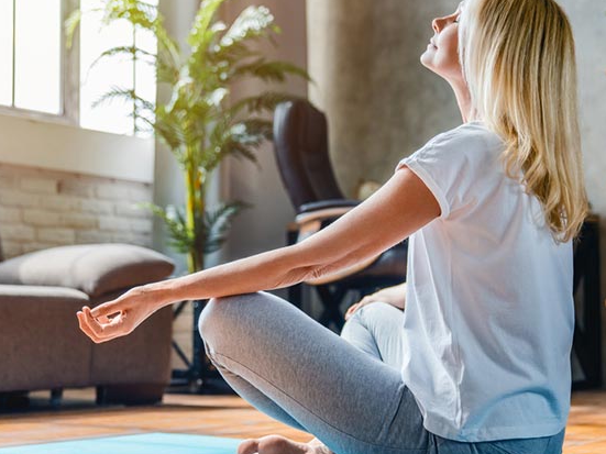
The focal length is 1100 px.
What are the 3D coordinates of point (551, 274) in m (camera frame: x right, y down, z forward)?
(0.35, 0.07, 1.55)

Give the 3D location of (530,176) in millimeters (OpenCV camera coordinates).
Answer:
(305, -68, 1471)

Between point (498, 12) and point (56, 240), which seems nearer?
point (498, 12)

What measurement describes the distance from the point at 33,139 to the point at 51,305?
121 cm

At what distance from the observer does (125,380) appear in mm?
3647

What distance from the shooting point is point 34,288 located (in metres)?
3.50

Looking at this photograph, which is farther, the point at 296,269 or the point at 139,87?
the point at 139,87

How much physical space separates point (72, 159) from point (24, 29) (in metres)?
0.59

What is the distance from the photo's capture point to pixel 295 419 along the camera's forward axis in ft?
5.40

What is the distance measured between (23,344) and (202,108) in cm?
143

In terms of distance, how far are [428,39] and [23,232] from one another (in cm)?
209

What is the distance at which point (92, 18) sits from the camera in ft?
16.2

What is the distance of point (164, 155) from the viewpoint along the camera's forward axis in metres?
4.93

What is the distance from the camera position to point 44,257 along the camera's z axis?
3.74m

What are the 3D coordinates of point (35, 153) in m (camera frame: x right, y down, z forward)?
(-1.07, -0.30, 4.45)

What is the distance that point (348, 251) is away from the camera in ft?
4.87

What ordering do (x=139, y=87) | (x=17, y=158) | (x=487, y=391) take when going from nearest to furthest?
(x=487, y=391) → (x=17, y=158) → (x=139, y=87)

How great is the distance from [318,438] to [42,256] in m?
2.31

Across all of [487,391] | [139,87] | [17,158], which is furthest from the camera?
[139,87]

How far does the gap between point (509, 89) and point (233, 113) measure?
3.15m

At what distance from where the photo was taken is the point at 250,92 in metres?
5.06

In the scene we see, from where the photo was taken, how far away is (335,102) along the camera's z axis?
5.45 meters

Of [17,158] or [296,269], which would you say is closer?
[296,269]
